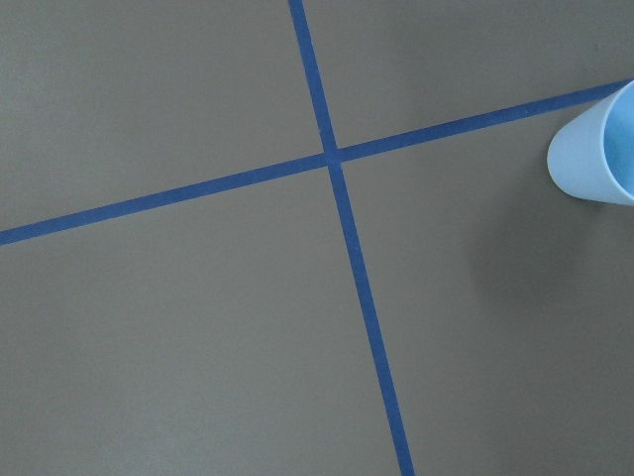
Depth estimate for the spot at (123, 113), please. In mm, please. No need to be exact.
The depth is 333 millimetres.

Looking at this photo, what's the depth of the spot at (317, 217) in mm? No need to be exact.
Around 335 millimetres.

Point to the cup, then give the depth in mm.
(596, 153), 256 millimetres

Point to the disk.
I can't tell, because I don't see any disk.

